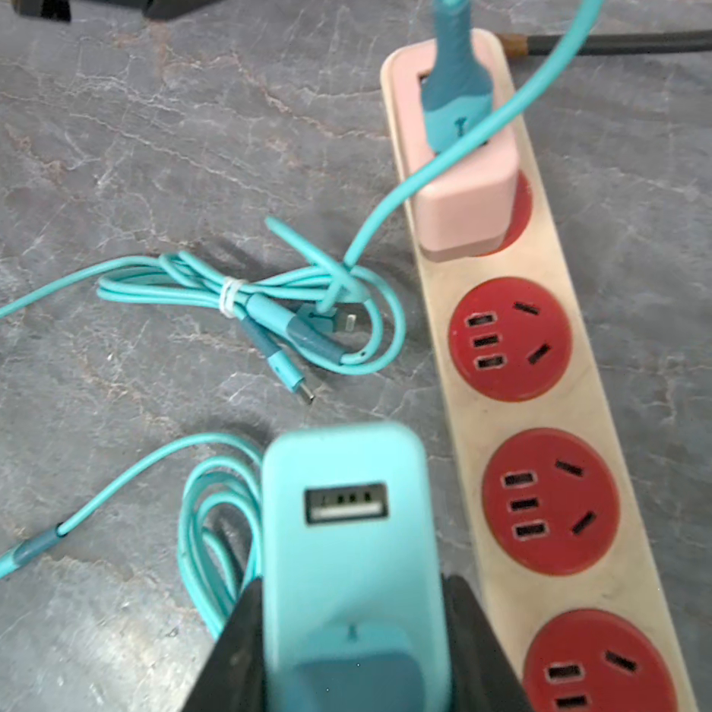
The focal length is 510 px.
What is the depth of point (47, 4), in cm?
13.0
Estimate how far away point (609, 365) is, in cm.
18.0
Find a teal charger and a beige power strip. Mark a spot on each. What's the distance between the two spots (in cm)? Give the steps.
Teal charger: at (368, 490), depth ≈ 7.7 cm
Beige power strip: at (617, 585), depth ≈ 13.7 cm
Gap in the image plane ≈ 8.1 cm
Depth gap = 13.7 − 7.7 = 6.0 cm
Distance = √(gap in the image plane² + depth gap²) = √(8.1² + 6.0²) = 10.1 cm
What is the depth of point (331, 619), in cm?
7.2
